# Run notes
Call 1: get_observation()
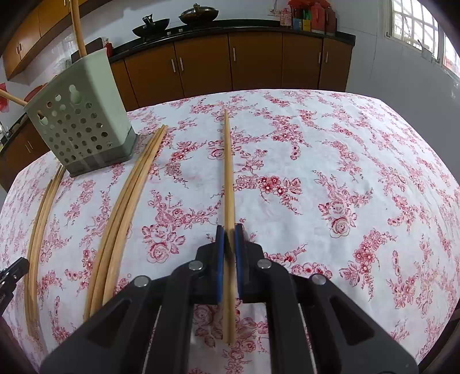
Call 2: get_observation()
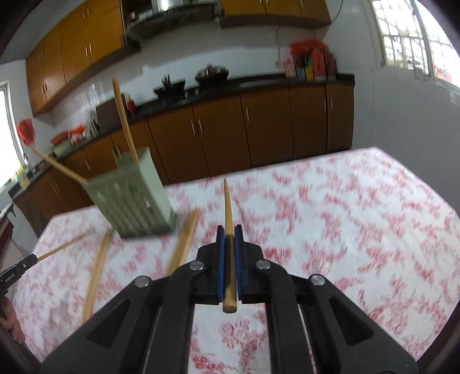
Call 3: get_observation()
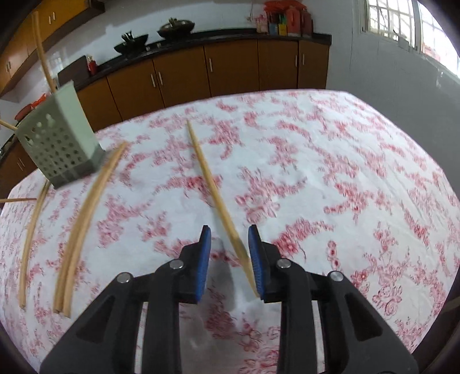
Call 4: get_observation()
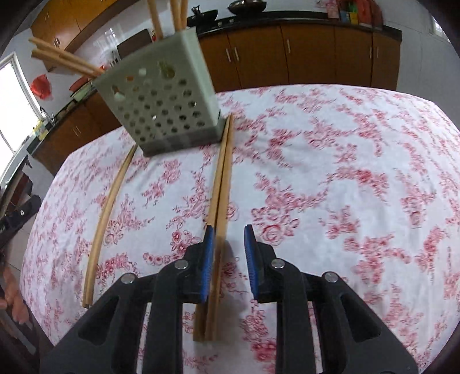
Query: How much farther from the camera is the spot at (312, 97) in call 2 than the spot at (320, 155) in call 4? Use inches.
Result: 43.0 in
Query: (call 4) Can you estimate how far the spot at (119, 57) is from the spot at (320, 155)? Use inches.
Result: 85.8 in
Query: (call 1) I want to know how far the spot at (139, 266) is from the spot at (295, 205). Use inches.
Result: 5.4 in
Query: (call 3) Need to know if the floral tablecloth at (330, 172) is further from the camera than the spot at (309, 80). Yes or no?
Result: no
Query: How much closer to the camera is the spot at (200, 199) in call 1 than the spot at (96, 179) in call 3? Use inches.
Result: 2.0 in
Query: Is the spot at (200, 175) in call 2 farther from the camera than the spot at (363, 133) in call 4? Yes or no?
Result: yes
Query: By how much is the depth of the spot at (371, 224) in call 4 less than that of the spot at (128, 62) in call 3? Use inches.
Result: 29.7 in
